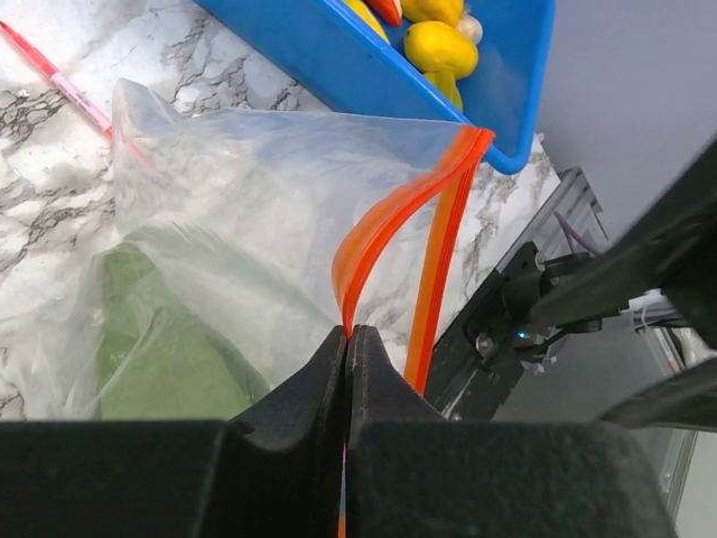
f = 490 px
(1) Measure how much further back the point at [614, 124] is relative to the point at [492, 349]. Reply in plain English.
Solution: The range offset of the point at [614, 124] beyond the point at [492, 349] is 13.2 centimetres.
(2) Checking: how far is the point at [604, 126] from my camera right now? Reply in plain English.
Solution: From where the picture was taken, the point at [604, 126] is about 73.2 centimetres away.
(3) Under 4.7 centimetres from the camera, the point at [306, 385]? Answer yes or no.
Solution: No.
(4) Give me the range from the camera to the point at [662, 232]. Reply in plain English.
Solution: The depth of the point at [662, 232] is 18.5 centimetres.
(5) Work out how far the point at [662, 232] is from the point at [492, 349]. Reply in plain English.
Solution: The Euclidean distance from the point at [662, 232] to the point at [492, 349] measures 42.3 centimetres.
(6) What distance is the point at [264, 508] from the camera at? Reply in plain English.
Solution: The range from the camera to the point at [264, 508] is 4.5 centimetres.
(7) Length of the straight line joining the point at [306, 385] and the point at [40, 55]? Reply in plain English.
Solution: distance from the point at [306, 385] to the point at [40, 55] is roughly 38.4 centimetres
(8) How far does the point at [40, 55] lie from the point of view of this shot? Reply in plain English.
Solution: In camera coordinates, the point at [40, 55] has a depth of 35.6 centimetres.
